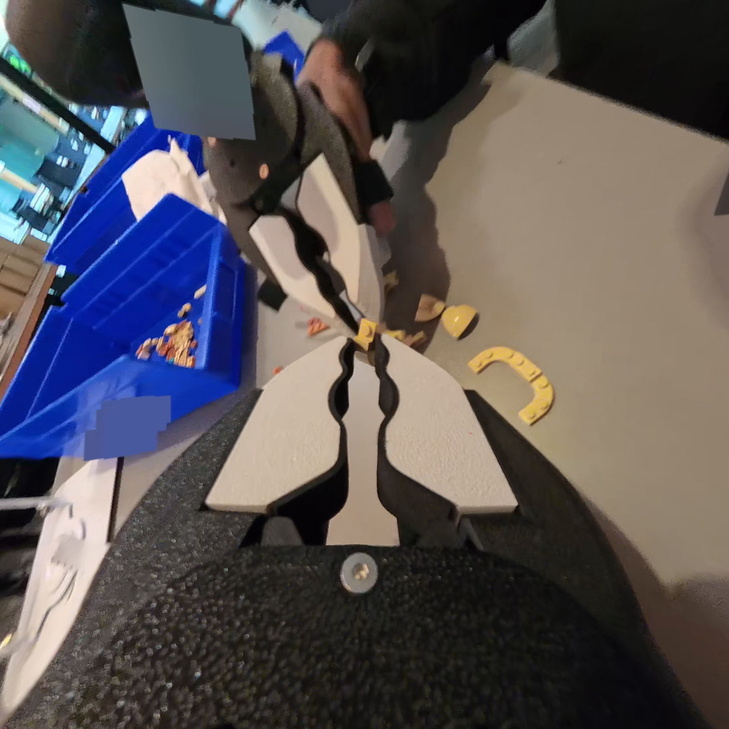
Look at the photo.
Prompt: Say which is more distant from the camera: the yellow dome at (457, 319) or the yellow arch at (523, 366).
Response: The yellow dome

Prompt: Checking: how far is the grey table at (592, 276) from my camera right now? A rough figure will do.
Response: 7 inches

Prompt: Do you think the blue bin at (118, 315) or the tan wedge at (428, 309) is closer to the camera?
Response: The tan wedge

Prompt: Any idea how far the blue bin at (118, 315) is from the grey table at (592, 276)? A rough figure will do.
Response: 22 inches

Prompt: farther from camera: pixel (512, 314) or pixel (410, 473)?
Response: Pixel (512, 314)

